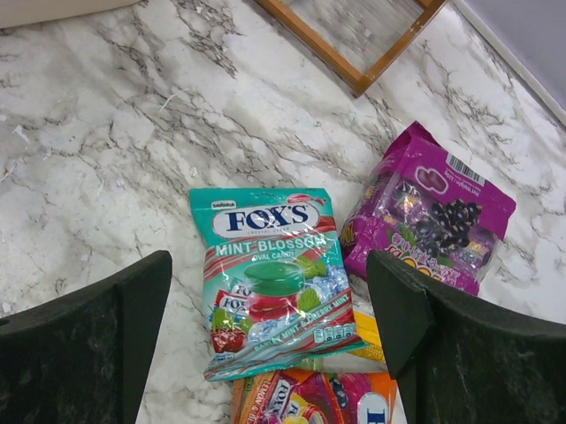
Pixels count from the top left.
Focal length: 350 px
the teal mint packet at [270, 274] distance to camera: 29.6 centimeters
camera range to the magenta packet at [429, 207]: 32.2 centimeters
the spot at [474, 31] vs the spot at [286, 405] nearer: the spot at [286, 405]
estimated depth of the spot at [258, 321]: 27.8 centimeters
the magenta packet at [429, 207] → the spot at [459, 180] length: 5.2 centimeters
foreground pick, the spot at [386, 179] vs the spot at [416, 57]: the spot at [386, 179]
